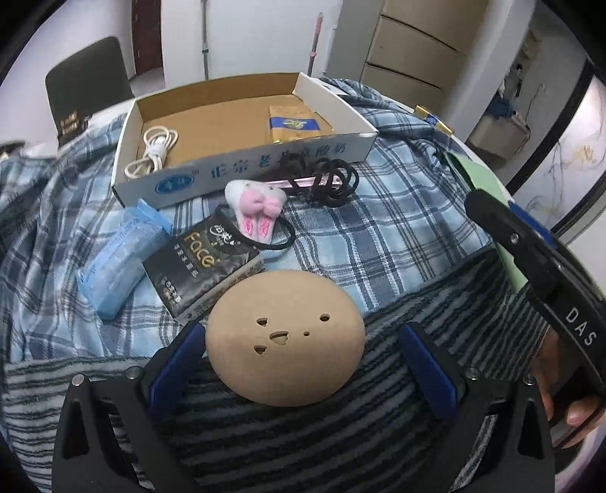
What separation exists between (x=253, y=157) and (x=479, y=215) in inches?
6.25

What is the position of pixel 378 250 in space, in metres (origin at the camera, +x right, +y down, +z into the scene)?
(0.059, -0.004, 0.177)

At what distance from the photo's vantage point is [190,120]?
0.231 meters

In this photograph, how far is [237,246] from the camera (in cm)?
13.4

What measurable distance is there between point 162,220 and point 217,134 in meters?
0.139

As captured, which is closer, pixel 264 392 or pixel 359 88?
pixel 264 392

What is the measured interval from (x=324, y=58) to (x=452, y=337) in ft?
4.976

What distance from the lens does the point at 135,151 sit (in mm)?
179

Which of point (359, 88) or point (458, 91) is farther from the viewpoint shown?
point (458, 91)

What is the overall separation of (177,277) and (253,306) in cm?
5.5

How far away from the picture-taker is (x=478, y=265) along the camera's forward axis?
146 millimetres

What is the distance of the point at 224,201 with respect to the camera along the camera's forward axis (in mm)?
180

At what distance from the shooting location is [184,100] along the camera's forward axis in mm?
229

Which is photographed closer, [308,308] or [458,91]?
[308,308]

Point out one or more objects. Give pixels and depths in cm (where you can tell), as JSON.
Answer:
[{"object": "yellow pack", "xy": [297, 127], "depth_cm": 21.5}, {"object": "grey striped cloth", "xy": [303, 436], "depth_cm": 8.0}, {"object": "plaid shirt", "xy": [379, 228], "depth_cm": 18.7}, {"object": "pink bunny hair tie", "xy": [254, 212]}, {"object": "white cable", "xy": [153, 150]}, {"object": "tan egg-shaped soft toy", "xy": [286, 338], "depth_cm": 9.1}]

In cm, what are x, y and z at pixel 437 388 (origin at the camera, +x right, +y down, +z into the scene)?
(5.1, 5.0, 6.7)

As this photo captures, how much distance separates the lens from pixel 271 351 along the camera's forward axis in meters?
0.086

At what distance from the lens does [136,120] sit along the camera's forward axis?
0.188 meters
